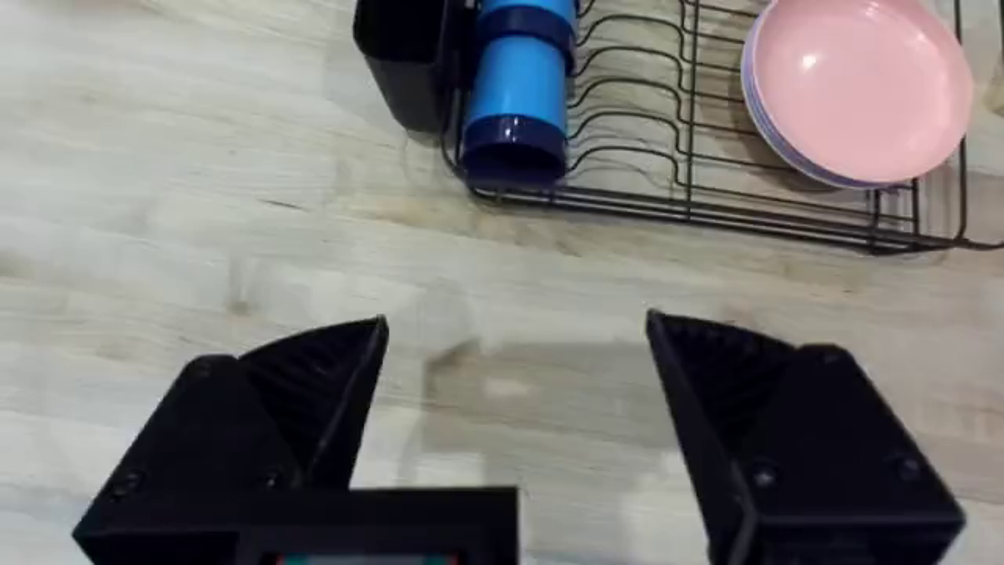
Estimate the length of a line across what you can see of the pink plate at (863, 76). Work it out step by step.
True size ≈ 16.7 cm
Edges: (756, 91), (971, 91)
Size in pixels = 971 − 756 = 215 px
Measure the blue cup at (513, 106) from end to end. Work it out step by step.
True size ≈ 10.0 cm
Edges: (513, 35), (513, 179)
Size in pixels = 179 − 35 = 144 px
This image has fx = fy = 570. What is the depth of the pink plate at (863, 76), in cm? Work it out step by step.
Distance = focal length × true size / size in pixels = 570 × 16.7 / 215 = 44.3 cm
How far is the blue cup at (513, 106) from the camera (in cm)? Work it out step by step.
Distance = focal length × true size / size in pixels = 570 × 10.0 / 144 = 39.6 cm
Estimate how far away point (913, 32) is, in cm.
46.4
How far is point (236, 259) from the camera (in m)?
0.437
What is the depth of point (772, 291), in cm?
46.4
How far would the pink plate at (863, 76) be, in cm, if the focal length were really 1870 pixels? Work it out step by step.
Distance = focal length × true size / size in pixels = 1870 × 16.7 / 215 = 145.3 cm
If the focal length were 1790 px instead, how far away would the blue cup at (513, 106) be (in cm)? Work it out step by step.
Distance = focal length × true size / size in pixels = 1790 × 10.0 / 144 = 124.3 cm
